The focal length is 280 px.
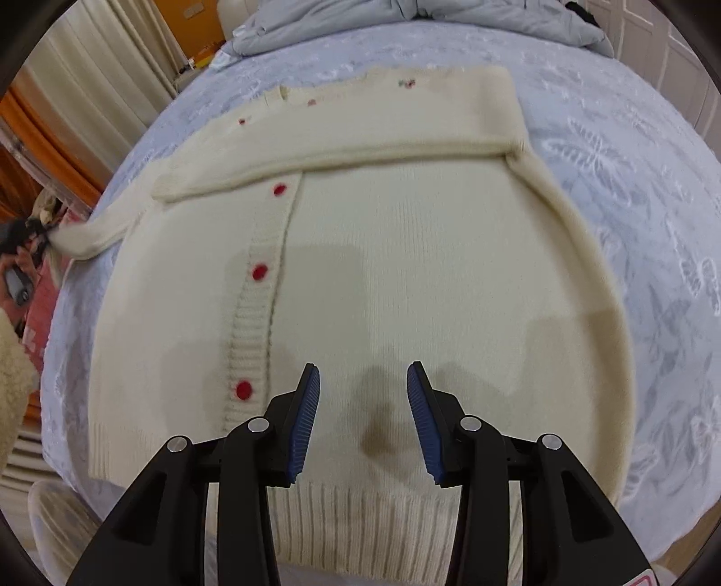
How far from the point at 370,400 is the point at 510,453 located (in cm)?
8.6

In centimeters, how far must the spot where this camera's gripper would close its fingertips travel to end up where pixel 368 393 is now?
2.0

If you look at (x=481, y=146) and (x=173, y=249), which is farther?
(x=173, y=249)

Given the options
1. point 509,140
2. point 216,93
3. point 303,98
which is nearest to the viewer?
point 509,140

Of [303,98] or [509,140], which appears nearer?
[509,140]

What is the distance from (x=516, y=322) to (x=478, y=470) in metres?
0.108

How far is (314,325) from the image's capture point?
0.166 m

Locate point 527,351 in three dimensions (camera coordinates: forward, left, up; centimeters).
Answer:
(13.6, -9.3, -2.7)

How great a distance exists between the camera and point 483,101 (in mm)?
227

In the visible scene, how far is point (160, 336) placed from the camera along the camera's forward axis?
190 millimetres

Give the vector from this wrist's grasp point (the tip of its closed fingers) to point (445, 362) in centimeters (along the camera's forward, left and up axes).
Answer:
(1.5, -4.4, 0.5)

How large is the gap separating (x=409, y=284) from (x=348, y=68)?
17.33 inches

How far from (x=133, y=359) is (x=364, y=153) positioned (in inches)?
11.00

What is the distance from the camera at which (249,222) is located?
213 mm

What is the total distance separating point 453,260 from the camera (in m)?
0.166

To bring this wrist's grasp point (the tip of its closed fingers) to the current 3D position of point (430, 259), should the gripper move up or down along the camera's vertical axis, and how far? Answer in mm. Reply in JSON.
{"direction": "up", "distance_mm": 64}

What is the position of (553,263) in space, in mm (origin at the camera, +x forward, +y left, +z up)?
(151, -125, 26)

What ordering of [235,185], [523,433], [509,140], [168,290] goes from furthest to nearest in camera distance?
[235,185], [168,290], [509,140], [523,433]

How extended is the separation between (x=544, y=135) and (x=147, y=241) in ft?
1.537

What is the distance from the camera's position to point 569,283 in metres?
0.143

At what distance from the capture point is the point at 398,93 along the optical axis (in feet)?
0.925

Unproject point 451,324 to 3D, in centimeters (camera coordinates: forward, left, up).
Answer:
(15.1, -5.0, -1.2)

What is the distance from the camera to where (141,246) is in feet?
0.845

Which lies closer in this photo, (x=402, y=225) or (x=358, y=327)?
(x=358, y=327)

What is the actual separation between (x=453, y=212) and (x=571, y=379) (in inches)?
5.26

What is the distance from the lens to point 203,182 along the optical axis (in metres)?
0.269

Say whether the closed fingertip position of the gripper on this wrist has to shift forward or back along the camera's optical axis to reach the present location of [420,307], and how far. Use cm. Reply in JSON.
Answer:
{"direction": "forward", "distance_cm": 2.9}
